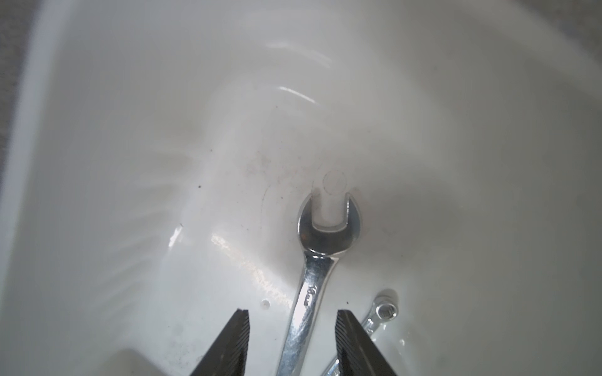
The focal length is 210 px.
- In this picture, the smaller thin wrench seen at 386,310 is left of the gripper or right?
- Right, that's it.
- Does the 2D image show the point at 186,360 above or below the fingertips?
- In the 2D image, the point at 186,360 is below the fingertips.
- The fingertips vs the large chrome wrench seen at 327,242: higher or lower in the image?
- The fingertips are lower in the image.
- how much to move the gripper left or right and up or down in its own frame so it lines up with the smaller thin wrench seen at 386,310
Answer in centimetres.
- You'd move 5.5 cm right and 2.8 cm down.
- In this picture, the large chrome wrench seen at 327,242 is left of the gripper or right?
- Right, that's it.
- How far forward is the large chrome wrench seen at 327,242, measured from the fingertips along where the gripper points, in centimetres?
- 3.5 cm forward.
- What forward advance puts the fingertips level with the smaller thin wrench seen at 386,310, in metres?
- It's 0.023 m.
